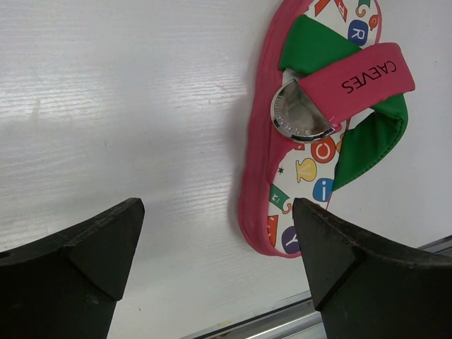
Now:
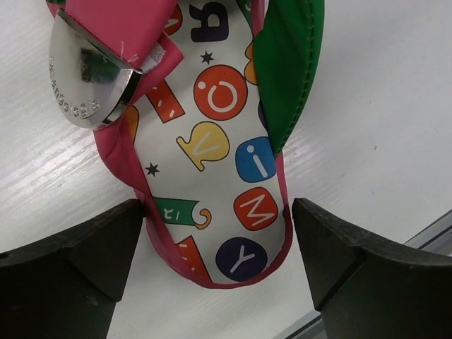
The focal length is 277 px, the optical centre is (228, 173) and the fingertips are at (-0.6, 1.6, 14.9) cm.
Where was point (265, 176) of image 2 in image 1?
[323, 200]
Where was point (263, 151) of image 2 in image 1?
[328, 186]
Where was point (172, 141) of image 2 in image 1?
[294, 161]
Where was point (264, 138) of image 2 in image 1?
[332, 180]
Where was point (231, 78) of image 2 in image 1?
[330, 144]
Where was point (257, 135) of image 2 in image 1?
[329, 177]
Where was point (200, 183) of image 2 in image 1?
[295, 188]
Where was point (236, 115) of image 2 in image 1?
[325, 163]
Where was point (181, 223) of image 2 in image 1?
[277, 205]
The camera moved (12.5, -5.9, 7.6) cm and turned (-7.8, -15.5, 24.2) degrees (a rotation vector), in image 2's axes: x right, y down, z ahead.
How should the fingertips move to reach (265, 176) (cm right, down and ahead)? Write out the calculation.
Match in image 1: (323, 200)
Lens distortion: small
Without the rotation = (323, 200) rotated by (7.8, 15.5, -24.2) degrees = (411, 99)
Shift in x = 411 - 265 = 146 px
Pixels from centre = 411 - 228 = 183 px
Depth = (focal length * move right - pixels from centre * move ahead) / shift = (277 * 12.5 - 183 * 7.6) / 146 = (3462.5 - 1390.8) / 146 = 2071.7 / 146 = 14.2 cm
Right of the camera = (x - centre x) * depth / focal length = (265 - 228) * 14.2 / 277 = 1.9 cm
Down from the camera = (y - centre y) * depth / focal length = (176 - 173) * 14.2 / 277 = 0.2 cm
From the fingertips = (right, down, depth) - fingertips = (1.9, 0.2, 14.2) - (-0.6, 1.6, 14.9) = (2.5, -1.4, -0.7) cm
If I closed now, would that point be between the fingertips? maybe
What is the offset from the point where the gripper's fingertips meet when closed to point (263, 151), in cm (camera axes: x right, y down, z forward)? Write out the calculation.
Match in image 1: (328, 186)
Lens distortion: small
Without the rotation = (328, 186) rotated by (7.8, 15.5, -24.2) degrees = (412, 81)
Shift in x = 412 - 263 = 149 px
Pixels from centre = 412 - 228 = 184 px
Depth = (focal length * move right - pixels from centre * move ahead) / shift = (277 * 12.5 - 184 * 7.6) / 149 = (3462.5 - 1398.4) / 149 = 2064.1 / 149 = 13.9 cm
Right of the camera = (x - centre x) * depth / focal length = (263 - 228) * 13.9 / 277 = 1.8 cm
Down from the camera = (y - centre y) * depth / focal length = (151 - 173) * 13.9 / 277 = -1.1 cm
From the fingertips = (right, down, depth) - fingertips = (1.8, -1.1, 13.9) - (-0.6, 1.6, 14.9) = (2.4, -2.7, -1.0) cm
If I closed now, would that point be between the fingertips? no
